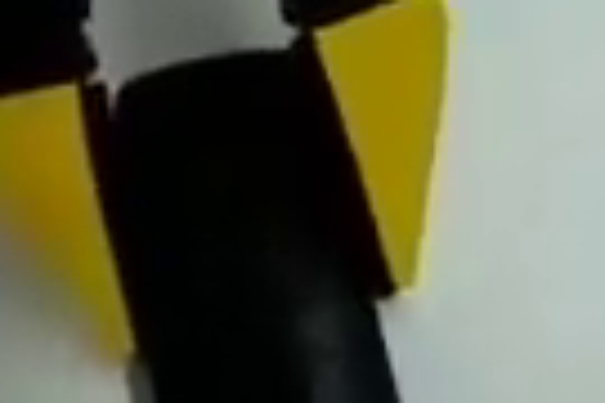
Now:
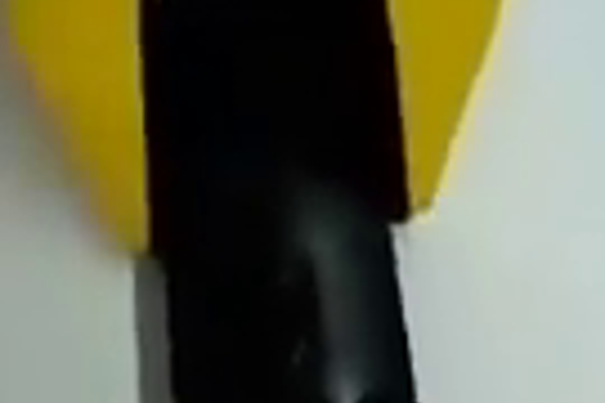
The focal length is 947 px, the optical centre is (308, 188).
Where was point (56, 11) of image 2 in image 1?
[3, 138]
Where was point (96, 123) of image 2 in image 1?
[58, 236]
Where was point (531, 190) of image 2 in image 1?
[515, 232]
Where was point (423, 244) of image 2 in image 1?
[411, 313]
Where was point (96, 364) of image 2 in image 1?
out of view
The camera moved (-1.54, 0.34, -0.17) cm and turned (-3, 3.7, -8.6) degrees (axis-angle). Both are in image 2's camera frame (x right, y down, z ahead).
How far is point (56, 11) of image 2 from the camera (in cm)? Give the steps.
Match in image 1: (3, 138)
Lens distortion: too large to triangulate
Estimated depth: about 13.2 cm
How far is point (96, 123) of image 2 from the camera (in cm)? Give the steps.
Match in image 1: (58, 236)
Lens distortion: too large to triangulate
Estimated depth: about 14.0 cm
